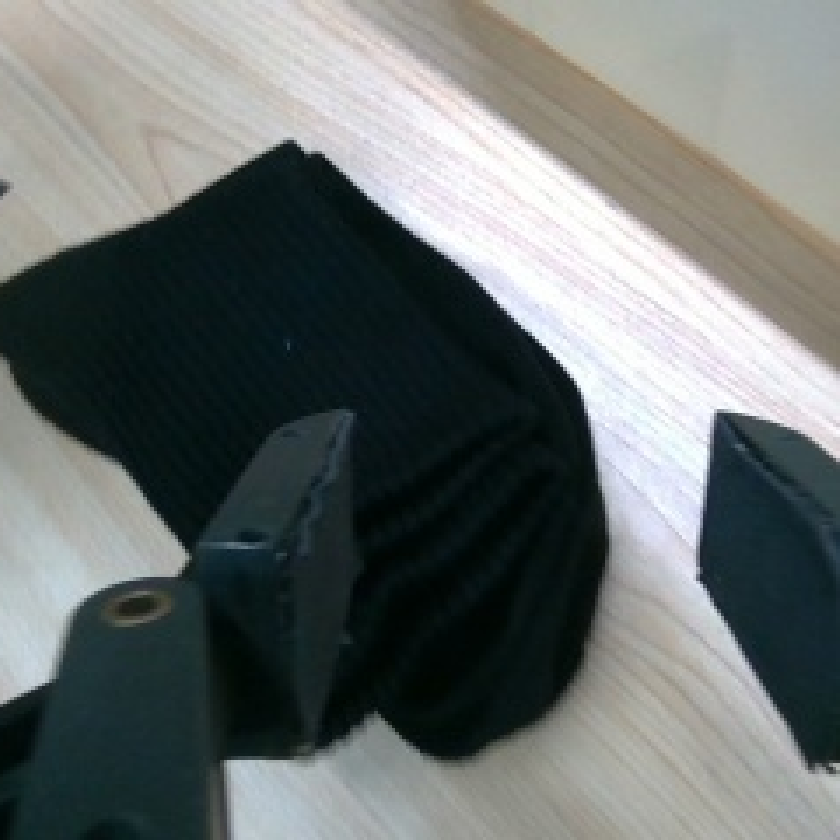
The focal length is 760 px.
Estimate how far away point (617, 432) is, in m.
0.169
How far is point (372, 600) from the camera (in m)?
0.158
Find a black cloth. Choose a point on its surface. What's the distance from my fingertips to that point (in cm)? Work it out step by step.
Where the fingertips would meet: at (524, 463), depth ≈ 11.2 cm
Black cloth: at (267, 309), depth ≈ 18.0 cm
Forward = object depth - fingertip depth = 18.0 - 11.2 = 6.8 cm
Right of the fingertips ≈ -5.5 cm
Down from the fingertips ≈ -3.2 cm
Straight-line distance = sqrt(forward^2 + right^2 + down^2) = sqrt(6.8^2 + (-5.5)^2 + (-3.2)^2) = 9.3 cm
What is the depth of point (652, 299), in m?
0.175
